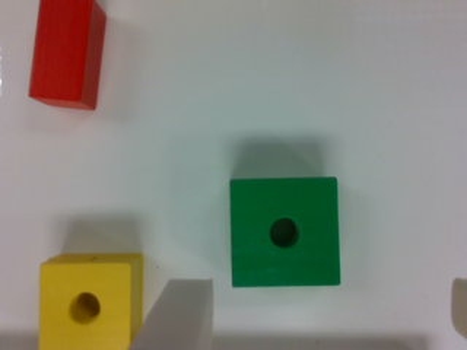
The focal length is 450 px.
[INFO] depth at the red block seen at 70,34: 24.9 centimeters.
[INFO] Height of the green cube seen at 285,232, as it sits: 3.0 centimeters.
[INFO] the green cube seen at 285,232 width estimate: 5.8 centimeters.
